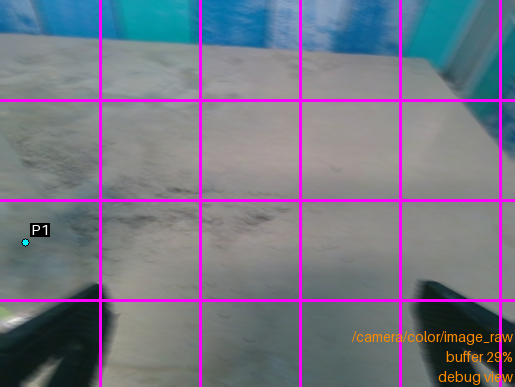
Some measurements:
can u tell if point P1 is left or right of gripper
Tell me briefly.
Confirmed: left.
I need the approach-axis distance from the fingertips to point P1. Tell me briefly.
Something like 8.8 cm.
